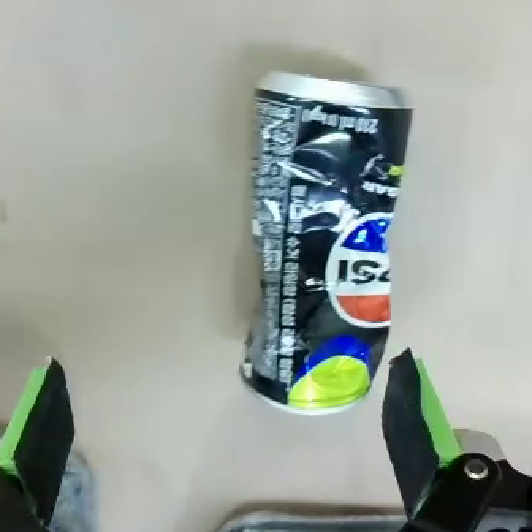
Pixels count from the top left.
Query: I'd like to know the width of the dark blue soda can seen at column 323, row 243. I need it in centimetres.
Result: Somewhere near 4.4 centimetres.
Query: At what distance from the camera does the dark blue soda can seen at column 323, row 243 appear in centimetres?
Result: It's about 17.1 centimetres away.
